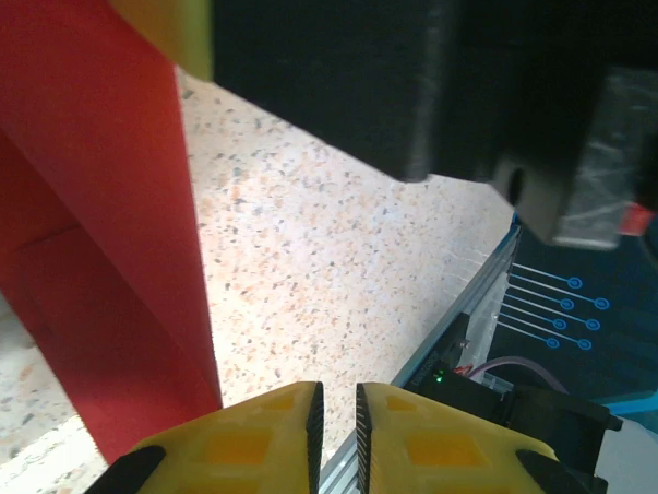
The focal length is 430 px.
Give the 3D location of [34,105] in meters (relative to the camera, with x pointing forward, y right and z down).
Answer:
(0.077, -0.054, -0.026)

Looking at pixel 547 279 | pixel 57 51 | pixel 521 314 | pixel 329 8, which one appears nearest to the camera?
pixel 329 8

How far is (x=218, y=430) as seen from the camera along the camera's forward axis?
69 mm

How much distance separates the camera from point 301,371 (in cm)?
19.9

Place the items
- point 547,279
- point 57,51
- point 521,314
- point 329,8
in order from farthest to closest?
1. point 521,314
2. point 547,279
3. point 57,51
4. point 329,8

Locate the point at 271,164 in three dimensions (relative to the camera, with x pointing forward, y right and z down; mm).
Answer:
(138, -19, -27)

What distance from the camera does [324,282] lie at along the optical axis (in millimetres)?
190

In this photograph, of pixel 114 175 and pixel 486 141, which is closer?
pixel 486 141

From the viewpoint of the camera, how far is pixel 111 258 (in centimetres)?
9.8

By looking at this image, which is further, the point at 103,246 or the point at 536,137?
the point at 103,246

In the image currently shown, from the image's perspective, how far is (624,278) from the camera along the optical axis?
546 mm

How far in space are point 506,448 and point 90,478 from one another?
0.371 feet

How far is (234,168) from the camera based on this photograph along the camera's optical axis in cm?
12.6

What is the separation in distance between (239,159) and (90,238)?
0.158ft

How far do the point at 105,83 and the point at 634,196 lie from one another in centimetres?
9.3

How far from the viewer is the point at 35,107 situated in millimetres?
78

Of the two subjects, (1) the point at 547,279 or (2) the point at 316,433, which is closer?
(2) the point at 316,433

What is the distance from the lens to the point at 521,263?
2.021 ft

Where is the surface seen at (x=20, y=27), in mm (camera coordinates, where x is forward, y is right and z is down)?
(72, -52, -37)

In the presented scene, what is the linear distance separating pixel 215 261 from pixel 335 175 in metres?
0.06

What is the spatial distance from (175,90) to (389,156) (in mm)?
59

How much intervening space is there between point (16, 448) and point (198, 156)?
8.1 cm

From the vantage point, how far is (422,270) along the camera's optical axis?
29.9 cm
